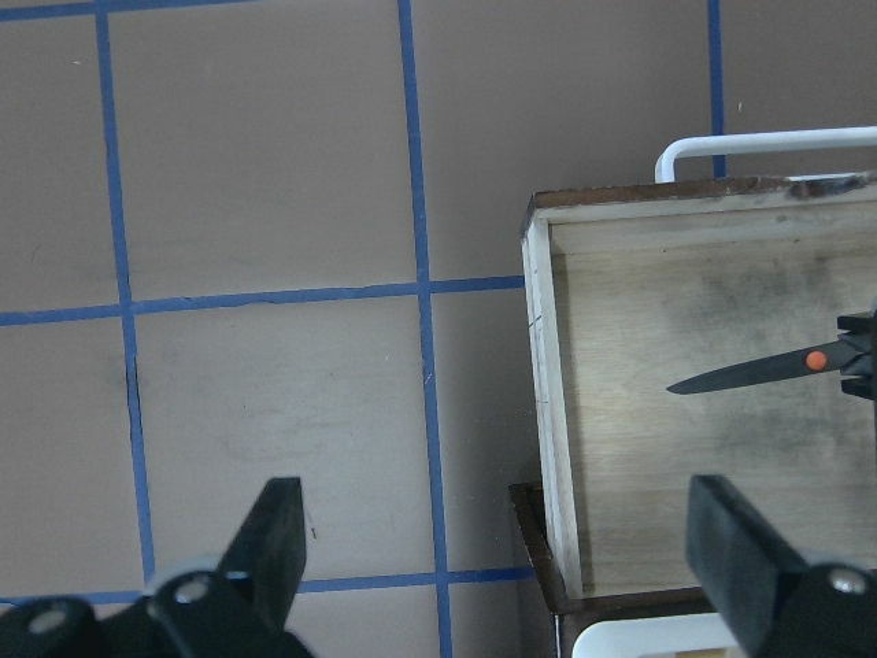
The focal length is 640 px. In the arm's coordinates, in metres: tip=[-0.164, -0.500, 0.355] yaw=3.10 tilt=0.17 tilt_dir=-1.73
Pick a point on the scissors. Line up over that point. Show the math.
Scissors: pixel (847, 355)
Going straight down, the gripper lands at: (466, 357)
Offset right in the image ≈ 0.198 m
Offset up in the image ≈ 0.014 m
Image right, in the arm's axes = (cos(yaw), sin(yaw)) = (cos(3.10), sin(3.10)) = (-0.999, 0.042)
Image up, in the arm's axes = (-sin(yaw), cos(yaw)) = (-0.042, -0.999)
Move = offset right · image right + offset up · image up = 0.198 · (-0.999, 0.042) + 0.014 · (-0.042, -0.999) = (-0.198, -0.006) m
Target = tip + move = (-0.164, -0.500) + (-0.198, -0.006) = (-0.362, -0.506) m
Distance to move = √((-0.198)² + (-0.006)²) = 0.198 m
Lined up already (within 0.02 m)? 0.198 ≥ 0.02, so no
